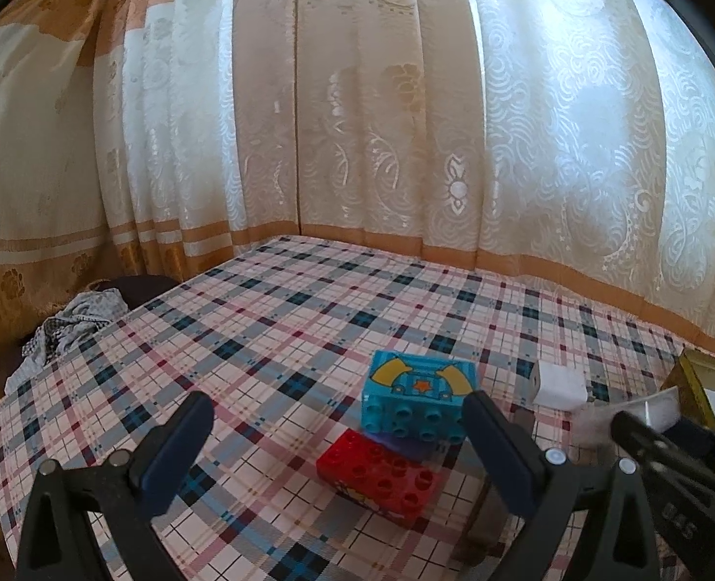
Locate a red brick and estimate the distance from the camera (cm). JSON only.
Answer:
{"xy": [384, 477], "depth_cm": 13.3}

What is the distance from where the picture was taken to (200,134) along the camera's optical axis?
49.9cm

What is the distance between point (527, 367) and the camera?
0.770 ft

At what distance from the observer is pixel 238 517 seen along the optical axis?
0.119 meters

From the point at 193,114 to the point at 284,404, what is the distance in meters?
0.602

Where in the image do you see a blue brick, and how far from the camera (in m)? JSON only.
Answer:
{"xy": [418, 394], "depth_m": 0.148}

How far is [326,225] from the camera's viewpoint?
51.0 centimetres

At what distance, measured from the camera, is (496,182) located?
34.1cm

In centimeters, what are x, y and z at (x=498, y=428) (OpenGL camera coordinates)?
(4.4, -4.1, -7.7)

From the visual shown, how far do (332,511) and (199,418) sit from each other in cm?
10.0

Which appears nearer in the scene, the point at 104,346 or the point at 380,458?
the point at 380,458

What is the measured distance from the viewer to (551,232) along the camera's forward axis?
355mm

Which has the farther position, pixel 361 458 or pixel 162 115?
pixel 162 115

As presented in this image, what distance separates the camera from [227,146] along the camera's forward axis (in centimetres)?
47.1

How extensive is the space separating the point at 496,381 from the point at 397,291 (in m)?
0.169

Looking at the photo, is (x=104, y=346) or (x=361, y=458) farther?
(x=104, y=346)

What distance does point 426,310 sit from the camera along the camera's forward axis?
0.318 m

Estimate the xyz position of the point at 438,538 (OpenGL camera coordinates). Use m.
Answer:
(0.046, -0.129, -0.114)

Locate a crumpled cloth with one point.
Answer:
(71,325)

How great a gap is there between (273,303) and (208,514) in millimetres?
238
